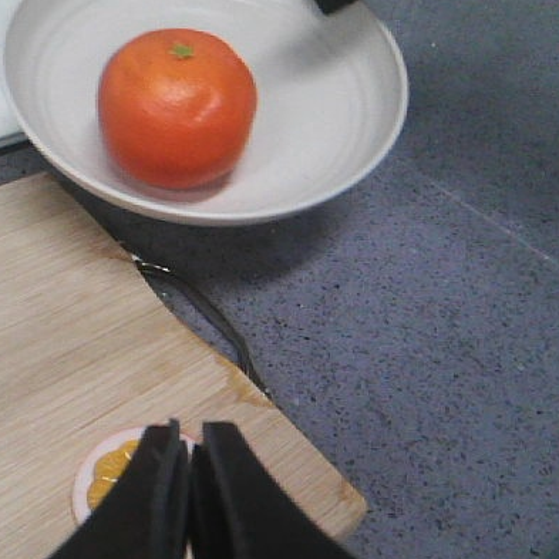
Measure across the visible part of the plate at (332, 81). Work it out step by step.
Physical size ≈ 18.6 cm
Opposite edges: (14, 111), (404, 111)
Apparent size = 404 − 14 = 390 px
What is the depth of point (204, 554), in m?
0.11
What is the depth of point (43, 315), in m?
0.31
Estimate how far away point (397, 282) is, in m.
0.38
